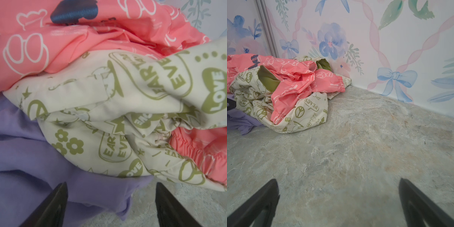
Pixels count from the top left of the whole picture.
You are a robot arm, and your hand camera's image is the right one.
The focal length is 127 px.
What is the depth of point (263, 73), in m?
0.341
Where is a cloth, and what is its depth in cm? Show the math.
Position in the image: (232, 119)
Edge pixels: (233, 129), (237, 109)
Size in the image = √((237 − 233)² + (129 − 109)²) = 20 px
Physical size ≈ 6.1 cm
Distance = focal length × physical size / size in the image = 127 × 6.1 / 20 = 38.7 cm
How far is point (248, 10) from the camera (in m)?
0.601
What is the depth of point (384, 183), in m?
0.276
